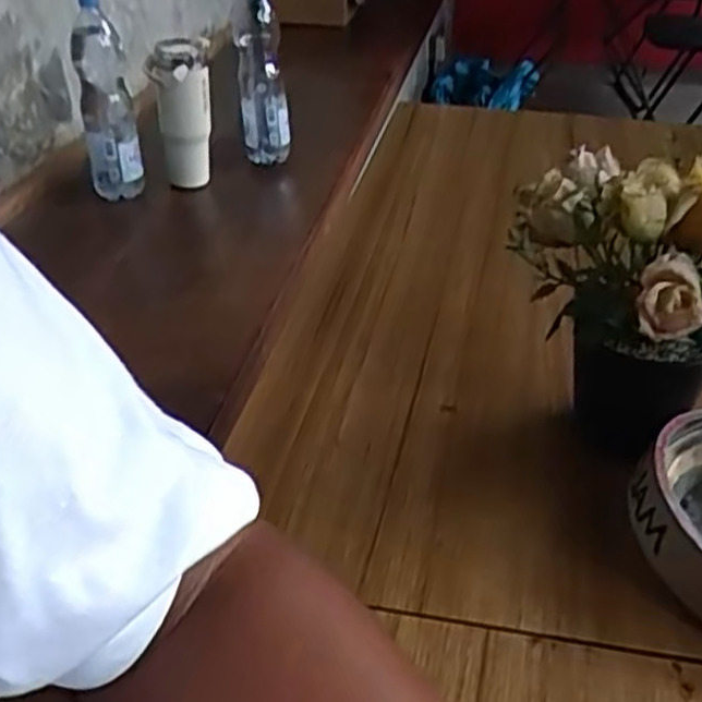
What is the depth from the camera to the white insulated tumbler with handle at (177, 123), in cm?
150.6
